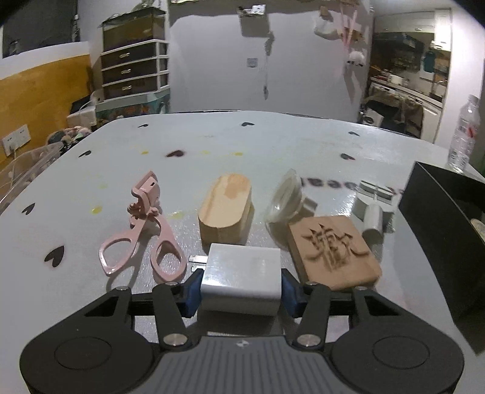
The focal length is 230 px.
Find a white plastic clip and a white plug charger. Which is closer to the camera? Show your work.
White plastic clip: at (374, 209), depth ≈ 20.3 cm
White plug charger: at (242, 282), depth ≈ 12.5 cm
Depths: 12.5 < 20.3
Closer: white plug charger
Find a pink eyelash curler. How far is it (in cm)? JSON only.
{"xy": [134, 234], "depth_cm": 18.0}
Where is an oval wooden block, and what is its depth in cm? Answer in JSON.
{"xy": [226, 209], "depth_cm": 19.9}
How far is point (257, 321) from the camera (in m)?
0.146
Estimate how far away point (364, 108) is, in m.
1.096
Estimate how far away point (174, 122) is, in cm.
48.5
